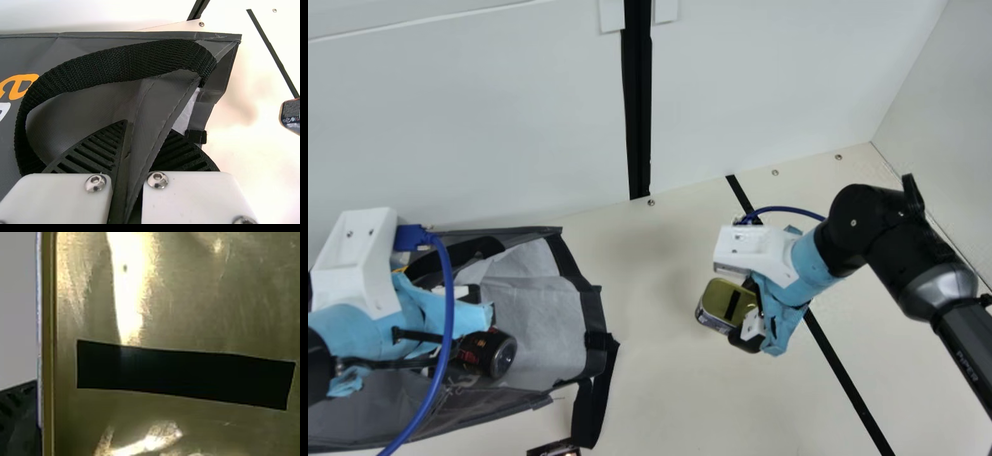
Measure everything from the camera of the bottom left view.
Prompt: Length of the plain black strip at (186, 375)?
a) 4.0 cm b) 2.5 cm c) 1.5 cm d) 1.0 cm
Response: a)

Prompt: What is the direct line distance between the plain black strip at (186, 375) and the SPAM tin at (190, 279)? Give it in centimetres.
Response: 1.8 cm.

